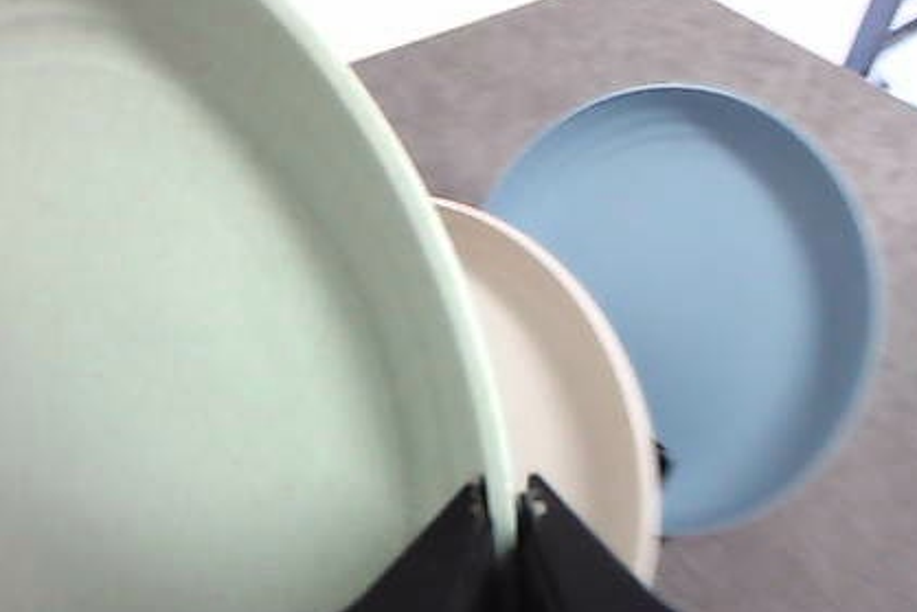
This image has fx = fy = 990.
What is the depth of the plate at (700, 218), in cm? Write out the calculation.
Physical span ~ 18.4 cm
Opposite edges: (613, 96), (815, 466)
Apparent span = sqrt((815 - 613)**2 + (466 - 96)**2) = 422 px
Depth = focal length * physical span / apparent span = 990 * 18.4 / 422 = 43.2 cm
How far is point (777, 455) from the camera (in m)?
0.424
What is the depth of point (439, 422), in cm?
14.5
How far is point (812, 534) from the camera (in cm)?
49.4
